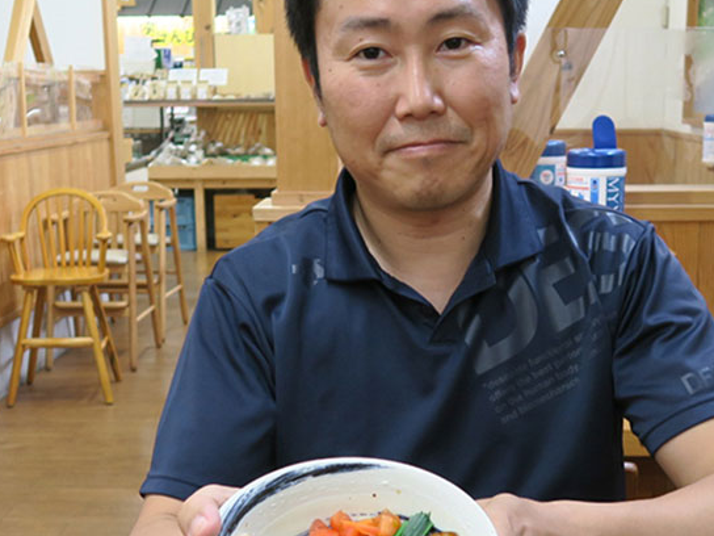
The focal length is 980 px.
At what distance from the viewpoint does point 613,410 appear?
45.8 inches

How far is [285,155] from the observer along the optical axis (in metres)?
2.61

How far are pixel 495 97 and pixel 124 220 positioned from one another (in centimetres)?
426

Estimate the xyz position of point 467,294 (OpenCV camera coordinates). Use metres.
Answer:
(0.13, 0.03, 1.15)

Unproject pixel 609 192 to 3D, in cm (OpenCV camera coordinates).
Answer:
(57, -17, 219)

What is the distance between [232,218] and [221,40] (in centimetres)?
159

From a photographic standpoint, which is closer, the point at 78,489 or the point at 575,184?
the point at 575,184

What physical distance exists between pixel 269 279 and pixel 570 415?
1.28 ft

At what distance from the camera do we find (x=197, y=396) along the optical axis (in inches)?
43.7

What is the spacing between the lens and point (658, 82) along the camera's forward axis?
8.25 feet

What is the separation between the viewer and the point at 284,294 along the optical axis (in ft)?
3.86

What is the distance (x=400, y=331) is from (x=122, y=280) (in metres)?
4.48

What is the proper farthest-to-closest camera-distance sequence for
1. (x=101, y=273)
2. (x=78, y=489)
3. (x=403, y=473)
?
1. (x=101, y=273)
2. (x=78, y=489)
3. (x=403, y=473)

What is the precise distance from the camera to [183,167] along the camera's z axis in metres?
8.11

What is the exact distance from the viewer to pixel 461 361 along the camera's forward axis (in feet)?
3.71

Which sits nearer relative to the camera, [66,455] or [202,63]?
[66,455]

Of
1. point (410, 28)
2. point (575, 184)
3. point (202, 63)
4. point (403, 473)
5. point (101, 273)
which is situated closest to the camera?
point (403, 473)

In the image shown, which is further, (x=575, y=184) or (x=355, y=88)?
(x=575, y=184)

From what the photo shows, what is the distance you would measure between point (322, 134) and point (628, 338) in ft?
5.10

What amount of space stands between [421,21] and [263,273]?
1.16 ft

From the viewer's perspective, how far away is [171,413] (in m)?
1.11

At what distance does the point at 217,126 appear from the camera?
28.5ft

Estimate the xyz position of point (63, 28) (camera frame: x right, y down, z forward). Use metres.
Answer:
(-2.21, -1.80, 7.56)
